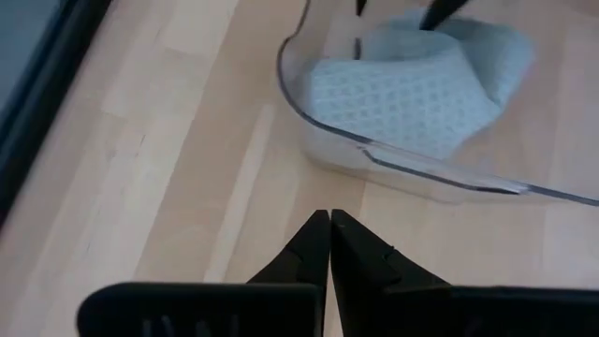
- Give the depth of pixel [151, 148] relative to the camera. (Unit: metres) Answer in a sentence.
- Pixel [151, 148] is at a depth of 0.226 m.
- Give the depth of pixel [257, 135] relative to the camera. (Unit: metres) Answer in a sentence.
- Pixel [257, 135] is at a depth of 0.232 m.
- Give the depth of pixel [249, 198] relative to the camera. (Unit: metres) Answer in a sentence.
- Pixel [249, 198] is at a depth of 0.223 m.
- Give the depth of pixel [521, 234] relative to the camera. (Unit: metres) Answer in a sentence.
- Pixel [521, 234] is at a depth of 0.226 m.
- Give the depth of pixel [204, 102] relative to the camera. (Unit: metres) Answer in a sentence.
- Pixel [204, 102] is at a depth of 0.235 m.
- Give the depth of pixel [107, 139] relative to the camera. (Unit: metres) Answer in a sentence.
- Pixel [107, 139] is at a depth of 0.226 m.
